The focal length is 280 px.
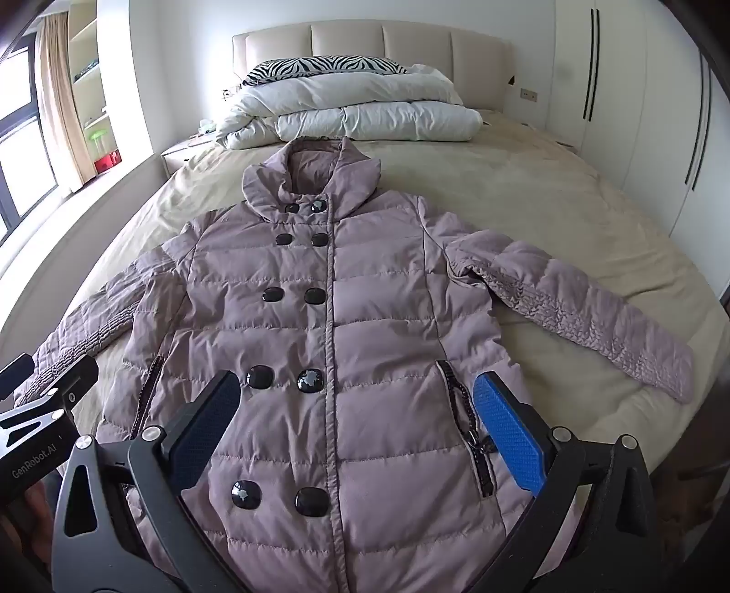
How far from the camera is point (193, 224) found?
34.7cm

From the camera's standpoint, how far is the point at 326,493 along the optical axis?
5.13 inches

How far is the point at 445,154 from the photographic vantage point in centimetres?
52.4

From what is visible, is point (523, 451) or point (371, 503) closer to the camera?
point (523, 451)

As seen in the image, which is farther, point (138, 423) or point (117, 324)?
point (117, 324)

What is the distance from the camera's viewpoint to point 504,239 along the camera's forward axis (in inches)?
10.76

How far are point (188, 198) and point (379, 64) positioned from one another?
1.831 feet

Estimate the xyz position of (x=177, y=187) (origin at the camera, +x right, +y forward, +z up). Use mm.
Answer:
(-424, 541, 259)

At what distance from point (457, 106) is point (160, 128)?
1.86 metres

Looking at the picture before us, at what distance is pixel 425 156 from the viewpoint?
0.52 meters

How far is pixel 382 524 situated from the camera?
109mm

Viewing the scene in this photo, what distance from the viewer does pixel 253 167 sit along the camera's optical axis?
0.37 metres

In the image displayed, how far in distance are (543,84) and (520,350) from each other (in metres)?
1.84

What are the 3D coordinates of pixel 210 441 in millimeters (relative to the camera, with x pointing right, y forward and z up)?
(-48, 76, -47)

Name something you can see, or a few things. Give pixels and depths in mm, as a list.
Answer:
- duvet (365, 114): 585 mm
- bed (570, 219): 338 mm
- coat (328, 310): 230 mm

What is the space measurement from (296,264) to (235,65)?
1.83m

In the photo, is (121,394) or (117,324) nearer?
(121,394)

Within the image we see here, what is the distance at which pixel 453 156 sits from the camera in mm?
521
